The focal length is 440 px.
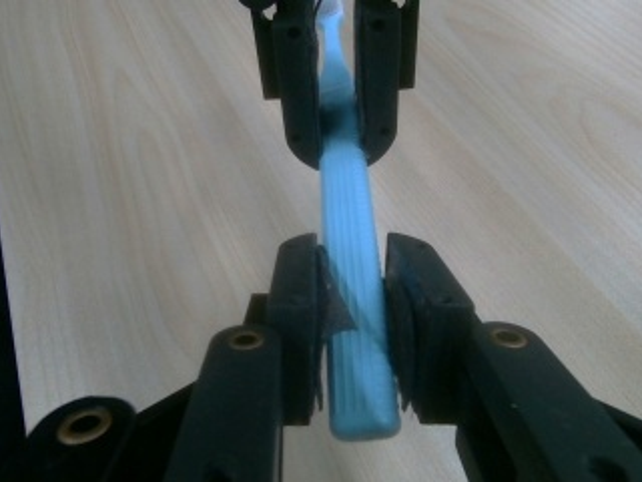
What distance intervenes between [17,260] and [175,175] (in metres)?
0.068

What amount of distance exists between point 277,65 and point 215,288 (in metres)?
0.085

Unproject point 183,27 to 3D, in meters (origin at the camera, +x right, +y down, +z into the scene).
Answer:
(-0.077, -0.119, 0.240)

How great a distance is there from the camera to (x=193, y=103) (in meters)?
0.208

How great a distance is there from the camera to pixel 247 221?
0.565 feet

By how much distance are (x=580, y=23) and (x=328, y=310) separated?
0.820 ft

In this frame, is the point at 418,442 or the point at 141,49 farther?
the point at 141,49

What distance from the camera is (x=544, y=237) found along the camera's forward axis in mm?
167

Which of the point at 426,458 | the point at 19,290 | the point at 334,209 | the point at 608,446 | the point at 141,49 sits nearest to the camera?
the point at 608,446

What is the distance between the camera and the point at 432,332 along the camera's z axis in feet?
0.219

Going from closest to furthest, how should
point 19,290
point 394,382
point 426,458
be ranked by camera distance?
point 394,382, point 426,458, point 19,290

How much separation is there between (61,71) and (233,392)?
0.234 meters

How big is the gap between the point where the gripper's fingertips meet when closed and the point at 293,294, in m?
0.045

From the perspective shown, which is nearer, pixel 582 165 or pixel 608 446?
pixel 608 446

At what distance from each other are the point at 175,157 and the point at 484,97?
0.146m

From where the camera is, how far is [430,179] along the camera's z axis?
0.182 meters

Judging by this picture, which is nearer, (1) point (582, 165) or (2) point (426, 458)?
(2) point (426, 458)

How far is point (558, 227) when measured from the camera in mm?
169

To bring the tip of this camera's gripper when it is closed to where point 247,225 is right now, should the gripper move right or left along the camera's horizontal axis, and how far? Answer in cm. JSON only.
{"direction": "left", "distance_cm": 3.5}

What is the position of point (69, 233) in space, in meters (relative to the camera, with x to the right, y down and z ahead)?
(-0.099, -0.003, 0.169)

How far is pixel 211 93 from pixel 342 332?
0.171 m

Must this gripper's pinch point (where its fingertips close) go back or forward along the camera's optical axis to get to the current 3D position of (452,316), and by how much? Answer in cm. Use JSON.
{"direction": "back", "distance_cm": 4.7}

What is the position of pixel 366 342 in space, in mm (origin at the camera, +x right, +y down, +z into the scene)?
(8, 17, 75)

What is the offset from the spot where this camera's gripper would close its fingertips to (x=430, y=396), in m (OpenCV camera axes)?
(0.011, 0.018, -0.042)

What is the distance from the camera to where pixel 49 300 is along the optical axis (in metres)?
0.155

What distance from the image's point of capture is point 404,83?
117mm

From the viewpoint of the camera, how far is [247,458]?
44 millimetres
